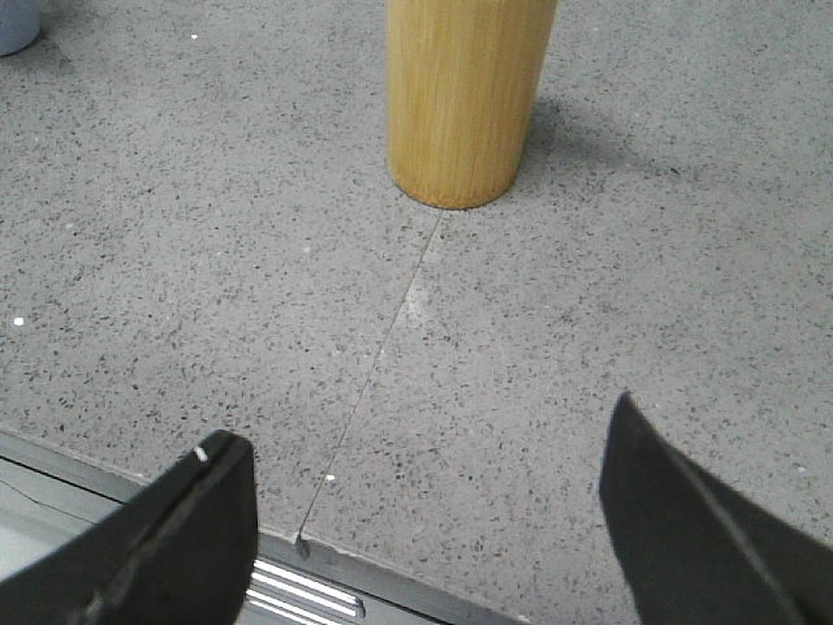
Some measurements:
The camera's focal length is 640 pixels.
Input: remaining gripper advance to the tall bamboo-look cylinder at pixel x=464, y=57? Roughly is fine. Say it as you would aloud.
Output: twenty-one centimetres
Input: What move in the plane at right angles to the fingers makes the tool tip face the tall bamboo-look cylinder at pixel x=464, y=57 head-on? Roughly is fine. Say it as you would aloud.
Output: right two centimetres / up seven centimetres
